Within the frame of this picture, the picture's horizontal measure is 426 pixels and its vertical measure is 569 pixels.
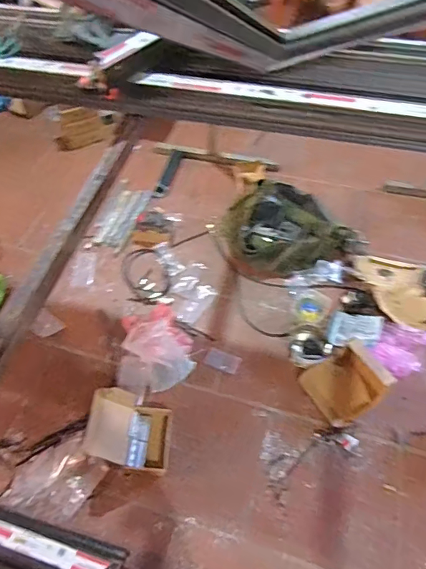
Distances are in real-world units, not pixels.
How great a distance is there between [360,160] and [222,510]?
5.717ft

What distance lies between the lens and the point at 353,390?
5.280 ft

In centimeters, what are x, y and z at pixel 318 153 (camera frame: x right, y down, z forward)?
(52.8, -66.5, 239.8)

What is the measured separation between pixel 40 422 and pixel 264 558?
0.783 m

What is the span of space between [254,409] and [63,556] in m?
0.692

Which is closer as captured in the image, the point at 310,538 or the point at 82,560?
the point at 82,560

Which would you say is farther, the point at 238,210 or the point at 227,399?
the point at 238,210

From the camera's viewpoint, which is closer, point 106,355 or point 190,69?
point 190,69

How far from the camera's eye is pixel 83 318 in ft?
5.778

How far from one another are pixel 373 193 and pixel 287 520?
5.261 ft

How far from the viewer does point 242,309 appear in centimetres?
182.2

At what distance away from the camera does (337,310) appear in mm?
1791

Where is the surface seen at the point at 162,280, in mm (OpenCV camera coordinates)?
(-205, -17, 1877)

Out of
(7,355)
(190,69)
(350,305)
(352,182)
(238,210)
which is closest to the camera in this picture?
(7,355)

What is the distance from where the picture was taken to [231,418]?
1530mm

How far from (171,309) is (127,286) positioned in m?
0.229

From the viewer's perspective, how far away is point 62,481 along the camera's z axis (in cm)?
138.7

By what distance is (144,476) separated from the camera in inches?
55.33

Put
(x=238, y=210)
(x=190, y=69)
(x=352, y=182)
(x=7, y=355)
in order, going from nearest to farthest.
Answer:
(x=7, y=355) < (x=190, y=69) < (x=238, y=210) < (x=352, y=182)

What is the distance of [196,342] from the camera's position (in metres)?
1.734

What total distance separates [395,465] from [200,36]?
1.382m

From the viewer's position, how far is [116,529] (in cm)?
131.9

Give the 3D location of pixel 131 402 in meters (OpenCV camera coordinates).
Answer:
(-0.264, 0.376, 1.506)
